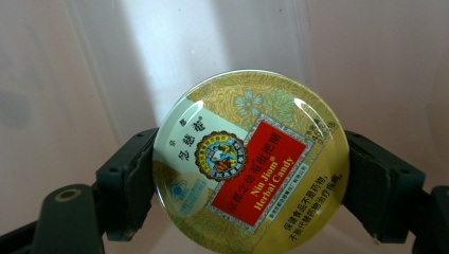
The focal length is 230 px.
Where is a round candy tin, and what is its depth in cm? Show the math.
Position in the image: (251, 157)
Endpoints: (154, 161), (347, 161)
Span in pixels = 347 − 154 = 193 px
True span ≈ 6.1 cm
Distance = focal length × true span / span in pixels = 230 × 6.1 / 193 = 7.3 cm
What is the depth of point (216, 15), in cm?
14.9
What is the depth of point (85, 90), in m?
0.152
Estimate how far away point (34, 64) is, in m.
0.134
